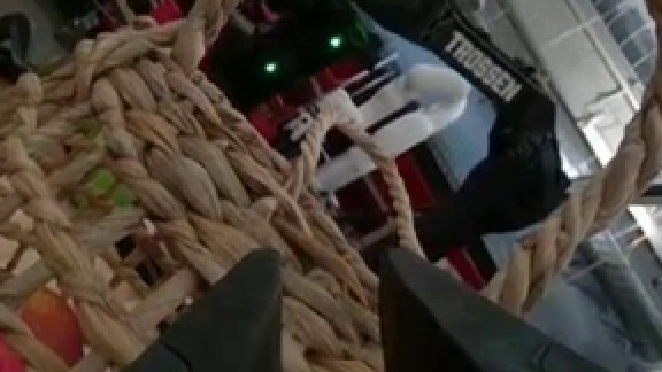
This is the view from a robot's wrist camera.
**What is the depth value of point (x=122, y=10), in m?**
~2.151 m

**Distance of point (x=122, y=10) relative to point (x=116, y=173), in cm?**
~211.4 cm

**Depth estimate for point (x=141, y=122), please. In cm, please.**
~19.2 cm

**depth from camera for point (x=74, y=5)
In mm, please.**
~2989 mm

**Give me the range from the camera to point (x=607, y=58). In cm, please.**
~354.3 cm

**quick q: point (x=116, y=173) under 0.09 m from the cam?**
Nope

